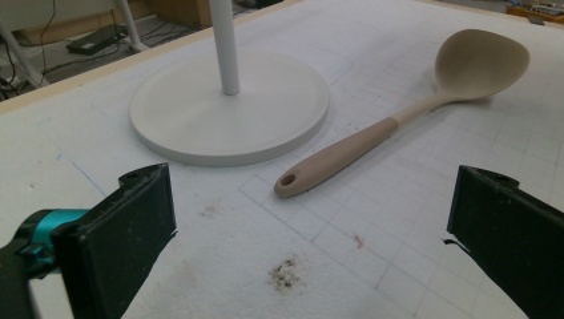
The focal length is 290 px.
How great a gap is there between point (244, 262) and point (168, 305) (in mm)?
49

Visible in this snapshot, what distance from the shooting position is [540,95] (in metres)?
0.341

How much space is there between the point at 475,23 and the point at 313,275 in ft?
1.925

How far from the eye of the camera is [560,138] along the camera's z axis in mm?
280

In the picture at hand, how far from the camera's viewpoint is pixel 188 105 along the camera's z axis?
29.8cm

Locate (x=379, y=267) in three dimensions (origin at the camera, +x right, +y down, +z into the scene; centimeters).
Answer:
(6.2, 6.8, 18.2)

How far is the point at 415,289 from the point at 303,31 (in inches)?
17.20

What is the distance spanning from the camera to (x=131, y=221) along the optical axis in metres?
0.069

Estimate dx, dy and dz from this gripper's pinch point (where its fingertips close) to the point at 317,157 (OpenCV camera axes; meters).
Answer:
(0.019, -0.009, 0.121)

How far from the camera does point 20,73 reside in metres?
1.591

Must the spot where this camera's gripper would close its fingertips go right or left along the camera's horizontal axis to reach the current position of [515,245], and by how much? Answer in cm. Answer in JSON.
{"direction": "right", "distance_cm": 5.1}

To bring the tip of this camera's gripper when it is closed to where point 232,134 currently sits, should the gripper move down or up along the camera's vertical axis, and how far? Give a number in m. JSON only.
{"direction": "up", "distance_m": 0.030}

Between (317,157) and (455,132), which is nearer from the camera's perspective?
(317,157)

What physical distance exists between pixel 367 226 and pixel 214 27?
21.7cm

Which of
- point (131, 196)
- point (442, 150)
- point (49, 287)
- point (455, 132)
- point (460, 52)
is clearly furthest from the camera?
point (460, 52)

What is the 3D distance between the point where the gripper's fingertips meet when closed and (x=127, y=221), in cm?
6.5

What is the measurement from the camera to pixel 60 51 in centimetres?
192.3

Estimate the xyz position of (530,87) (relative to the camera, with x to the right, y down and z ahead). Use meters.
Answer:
(0.307, -0.090, 0.354)

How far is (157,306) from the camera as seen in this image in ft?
0.536

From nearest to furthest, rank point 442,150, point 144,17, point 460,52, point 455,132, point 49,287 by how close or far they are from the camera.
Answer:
1. point 49,287
2. point 442,150
3. point 455,132
4. point 460,52
5. point 144,17

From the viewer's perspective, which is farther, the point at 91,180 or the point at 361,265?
the point at 91,180

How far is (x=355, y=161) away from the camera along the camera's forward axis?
0.254 metres

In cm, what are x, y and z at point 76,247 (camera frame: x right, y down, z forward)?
(-3.9, 1.7, 5.4)

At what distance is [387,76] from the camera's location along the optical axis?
1.219 ft

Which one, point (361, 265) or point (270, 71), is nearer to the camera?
point (361, 265)

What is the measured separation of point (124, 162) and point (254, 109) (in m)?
0.129

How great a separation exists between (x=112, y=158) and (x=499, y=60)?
41.4cm
